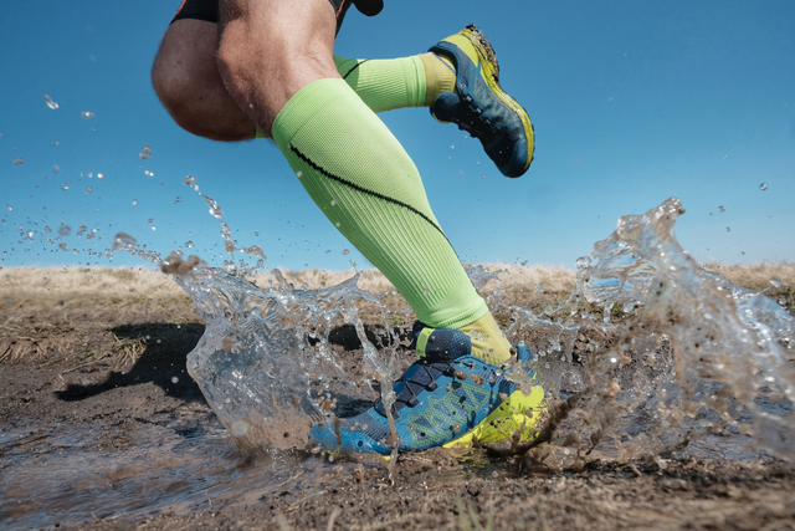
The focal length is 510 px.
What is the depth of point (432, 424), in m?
0.58
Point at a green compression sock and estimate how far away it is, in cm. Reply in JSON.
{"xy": [375, 199], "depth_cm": 57.1}
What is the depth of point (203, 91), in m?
0.76
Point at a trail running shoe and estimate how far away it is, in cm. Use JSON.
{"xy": [446, 402], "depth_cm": 59.4}
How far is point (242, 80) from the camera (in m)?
0.55
